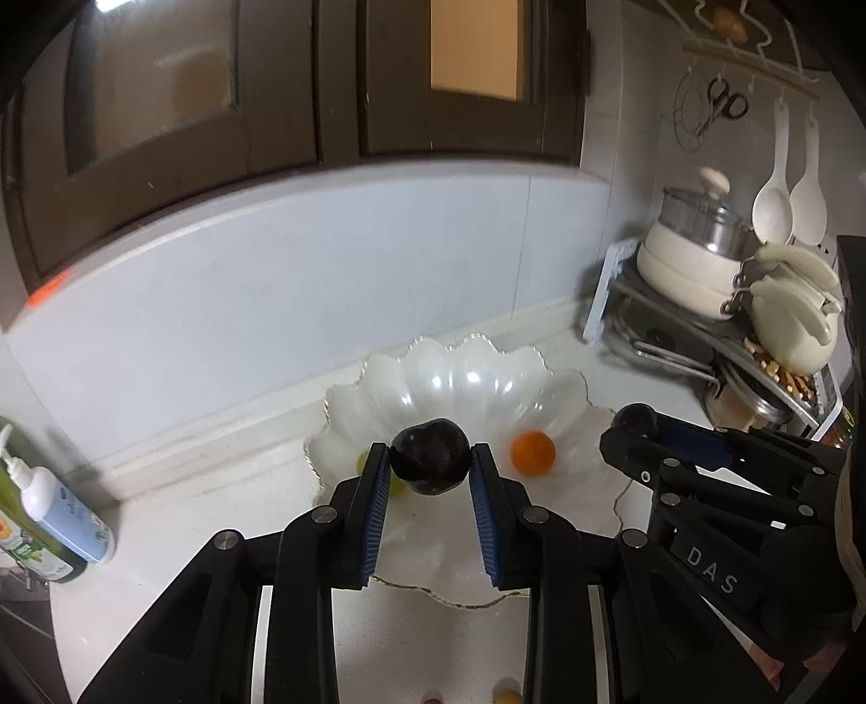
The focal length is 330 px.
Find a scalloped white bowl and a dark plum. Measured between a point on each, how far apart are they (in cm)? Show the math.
Scalloped white bowl: at (497, 394), depth ≈ 37.1 cm
Dark plum: at (431, 455), depth ≈ 11.0 cm
Gap in the image plane ≈ 7.6 cm
Depth gap = 37.1 − 11.0 = 26.1 cm
Straight-line distance = √(gap in the image plane² + depth gap²) = √(7.6² + 26.1²) = 27.2 cm
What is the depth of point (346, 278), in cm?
29.5
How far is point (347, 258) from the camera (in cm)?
28.3
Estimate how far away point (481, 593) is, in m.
0.185
